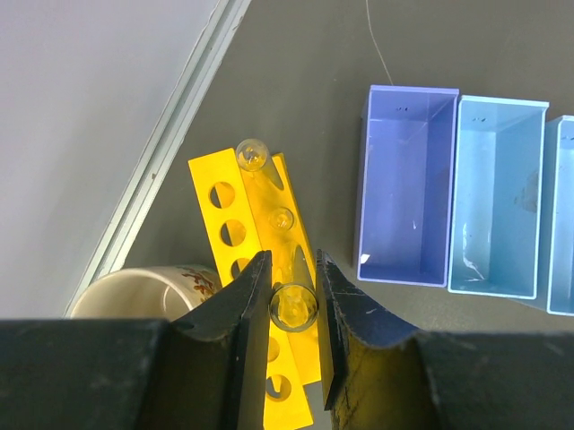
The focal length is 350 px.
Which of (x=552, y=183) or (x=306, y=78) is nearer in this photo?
(x=552, y=183)

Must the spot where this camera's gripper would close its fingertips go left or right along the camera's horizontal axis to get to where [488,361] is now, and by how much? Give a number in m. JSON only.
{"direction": "right", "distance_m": 0.017}

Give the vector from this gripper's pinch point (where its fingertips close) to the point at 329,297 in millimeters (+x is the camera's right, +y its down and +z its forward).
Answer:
(10, 4, -52)

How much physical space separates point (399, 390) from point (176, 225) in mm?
358

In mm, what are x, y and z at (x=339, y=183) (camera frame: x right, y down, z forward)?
(51, -34, 371)

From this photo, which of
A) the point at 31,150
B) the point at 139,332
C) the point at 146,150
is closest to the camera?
the point at 139,332

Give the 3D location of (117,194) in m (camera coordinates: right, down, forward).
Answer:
(-0.208, -0.025, 0.415)

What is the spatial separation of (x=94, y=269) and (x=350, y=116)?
0.346 m

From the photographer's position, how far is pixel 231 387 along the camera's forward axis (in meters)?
0.065

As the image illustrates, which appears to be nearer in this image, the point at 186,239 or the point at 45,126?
the point at 45,126

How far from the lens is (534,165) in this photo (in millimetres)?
302

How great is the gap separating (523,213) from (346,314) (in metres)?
0.301

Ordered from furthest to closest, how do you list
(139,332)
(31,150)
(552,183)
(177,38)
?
(177,38) > (552,183) > (31,150) > (139,332)

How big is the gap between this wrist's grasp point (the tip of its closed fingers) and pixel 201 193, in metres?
0.157

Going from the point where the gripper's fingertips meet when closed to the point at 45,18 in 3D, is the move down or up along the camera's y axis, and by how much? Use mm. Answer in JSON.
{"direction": "up", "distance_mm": 152}

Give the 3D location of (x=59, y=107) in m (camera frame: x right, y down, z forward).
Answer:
(-0.187, -0.087, 0.279)

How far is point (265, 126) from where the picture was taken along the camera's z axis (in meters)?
0.378

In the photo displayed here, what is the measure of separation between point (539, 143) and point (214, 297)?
31.9cm

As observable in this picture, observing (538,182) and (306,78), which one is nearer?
(538,182)

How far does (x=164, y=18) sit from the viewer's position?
0.348 m

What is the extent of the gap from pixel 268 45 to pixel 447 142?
0.217m

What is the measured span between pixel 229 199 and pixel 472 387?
0.266 m

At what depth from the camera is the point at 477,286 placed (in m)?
0.321

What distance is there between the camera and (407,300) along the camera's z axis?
362mm

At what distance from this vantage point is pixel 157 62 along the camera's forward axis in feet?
1.213

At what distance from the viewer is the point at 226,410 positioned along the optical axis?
0.070 m

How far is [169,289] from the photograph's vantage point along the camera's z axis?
0.360 m
